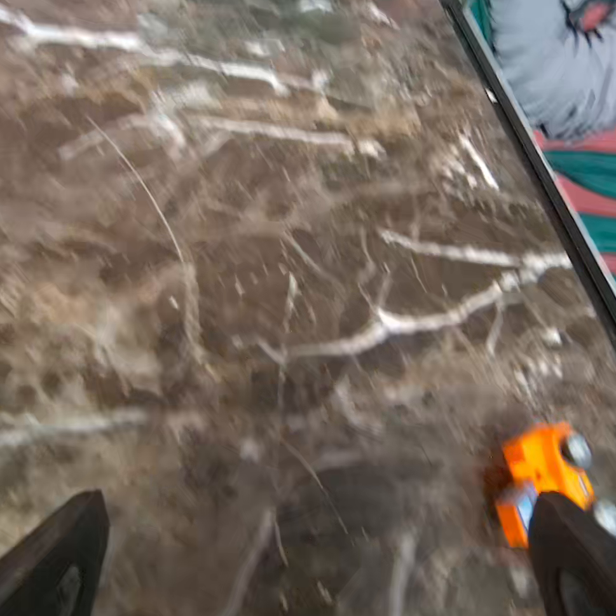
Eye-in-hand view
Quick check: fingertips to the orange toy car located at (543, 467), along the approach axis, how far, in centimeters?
Around 5.0 centimeters forward.
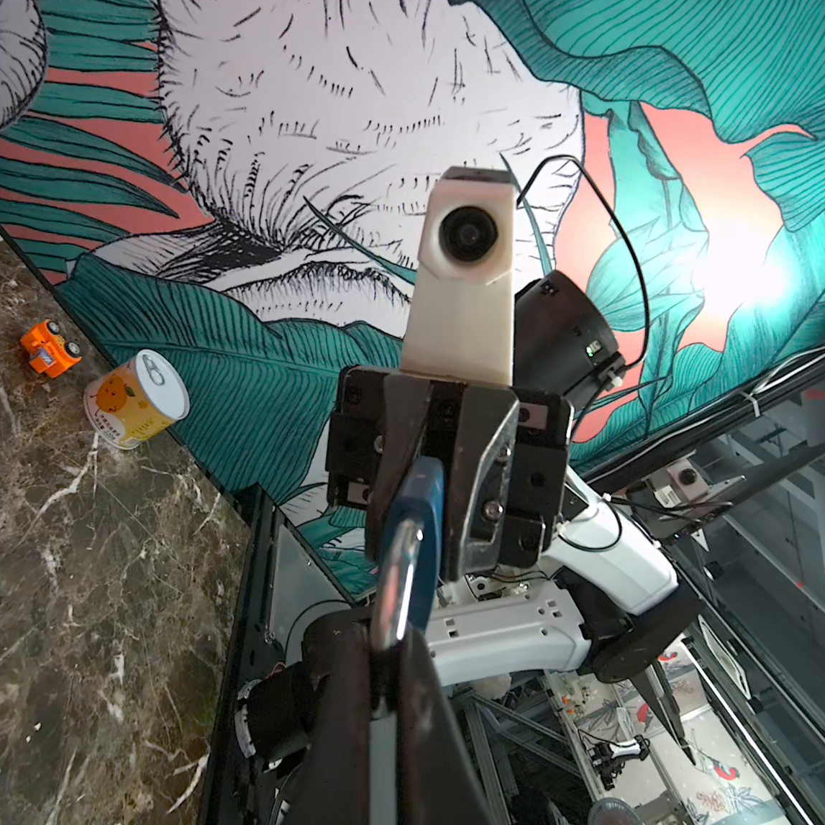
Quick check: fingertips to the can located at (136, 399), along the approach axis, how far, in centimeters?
Around 34.4 centimeters forward.
